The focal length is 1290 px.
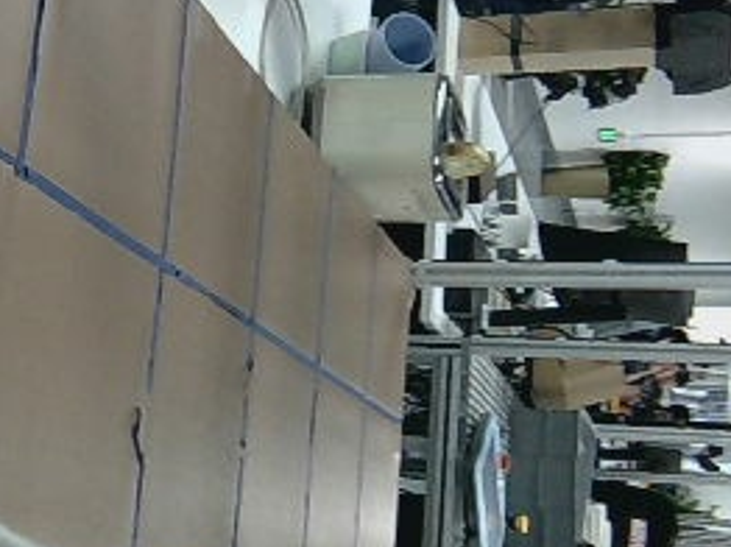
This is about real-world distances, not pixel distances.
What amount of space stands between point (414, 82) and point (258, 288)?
48.2cm

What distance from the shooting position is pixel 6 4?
2.516 feet

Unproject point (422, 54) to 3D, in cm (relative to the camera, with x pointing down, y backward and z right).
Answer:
(-28.7, -172.1, 7.3)

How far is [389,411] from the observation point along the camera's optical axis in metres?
1.782

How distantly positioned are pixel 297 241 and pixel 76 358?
0.510 meters

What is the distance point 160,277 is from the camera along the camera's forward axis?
1.001 metres

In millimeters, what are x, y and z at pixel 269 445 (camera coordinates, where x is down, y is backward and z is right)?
(171, -1277, -96)

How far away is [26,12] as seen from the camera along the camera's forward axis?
0.790 m

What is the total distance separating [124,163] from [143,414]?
0.194m

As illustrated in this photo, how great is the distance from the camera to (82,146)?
866 mm

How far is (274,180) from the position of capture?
4.171 feet

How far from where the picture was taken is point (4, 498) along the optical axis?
2.532ft

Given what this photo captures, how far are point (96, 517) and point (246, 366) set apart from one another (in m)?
0.332

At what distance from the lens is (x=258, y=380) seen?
123.5cm

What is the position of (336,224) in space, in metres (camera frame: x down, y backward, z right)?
(-0.056, -1.495, -0.035)

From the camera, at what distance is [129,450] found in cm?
95.3
